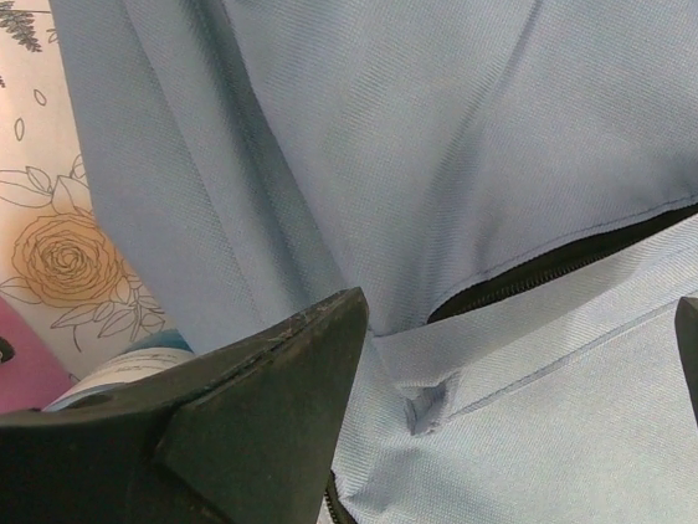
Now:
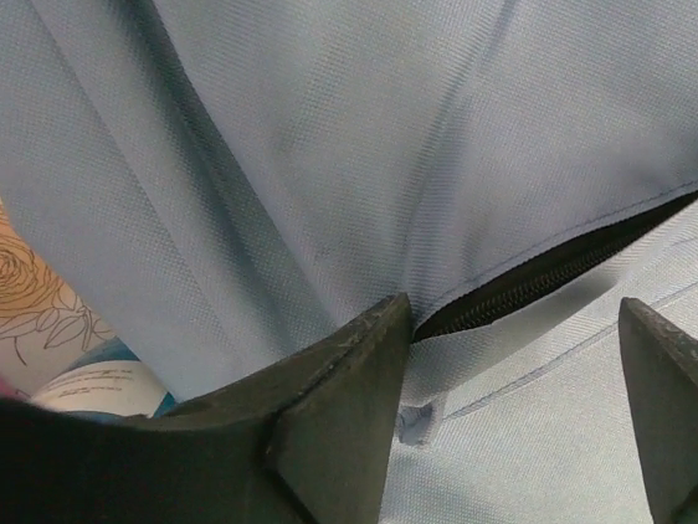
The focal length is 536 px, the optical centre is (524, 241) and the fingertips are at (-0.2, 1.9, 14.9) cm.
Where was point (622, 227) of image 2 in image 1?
[616, 236]
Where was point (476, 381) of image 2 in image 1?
[485, 376]
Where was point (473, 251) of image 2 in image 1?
[484, 248]
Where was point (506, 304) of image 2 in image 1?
[514, 295]
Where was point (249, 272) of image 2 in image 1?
[285, 260]
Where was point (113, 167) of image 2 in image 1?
[182, 166]
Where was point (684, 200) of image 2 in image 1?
[671, 217]
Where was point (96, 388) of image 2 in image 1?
[146, 366]
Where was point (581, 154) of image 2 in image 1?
[580, 171]
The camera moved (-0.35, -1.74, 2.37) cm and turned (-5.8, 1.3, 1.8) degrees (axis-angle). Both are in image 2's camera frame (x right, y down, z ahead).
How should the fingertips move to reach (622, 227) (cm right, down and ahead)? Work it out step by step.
Match in image 1: (616, 236)
Lens distortion: small
Without the rotation = (616, 236) rotated by (5.8, -1.3, -1.8) degrees = (603, 179)
Parallax in y = 179 - 227 = -48 px
Pixels from centre = 179 - 241 = -62 px
Depth = (focal length * move down - pixels from centre * move ahead) / parallax = (536 * (-1.74) - (-62) * 2.37) / (-48) = (-932.64 - (-146.94)) / (-48) = -785.7 / (-48) = 16.4 cm
Right of the camera = (x - centre x) * depth / focal length = (622 - 524) * 16.4 / 536 = 3.0 cm
Down from the camera = (y - centre y) * depth / focal length = (227 - 241) * 16.4 / 536 = -0.4 cm
From the fingertips = (right, down, depth) - fingertips = (3.0, -0.4, 16.4) - (-0.2, 1.9, 14.9) = (3.2, -2.3, 1.5) cm
Would the fingertips close on that exact spot? no
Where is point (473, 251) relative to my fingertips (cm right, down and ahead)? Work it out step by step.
Match in image 1: (484, 248)
Lens distortion: small
Without the rotation = (484, 248) rotated by (5.8, -1.3, -1.8) degrees = (471, 195)
Parallax in y = 195 - 251 = -56 px
Pixels from centre = 195 - 241 = -46 px
Depth = (focal length * move down - pixels from centre * move ahead) / parallax = (536 * (-1.74) - (-46) * 2.37) / (-56) = (-932.64 - (-109.02)) / (-56) = -823.62 / (-56) = 14.7 cm
Right of the camera = (x - centre x) * depth / focal length = (473 - 524) * 14.7 / 536 = -1.4 cm
Down from the camera = (y - centre y) * depth / focal length = (251 - 241) * 14.7 / 536 = 0.3 cm
From the fingertips = (right, down, depth) - fingertips = (-1.4, 0.3, 14.7) - (-0.2, 1.9, 14.9) = (-1.2, -1.6, -0.2) cm
Would the fingertips close on that exact spot? maybe
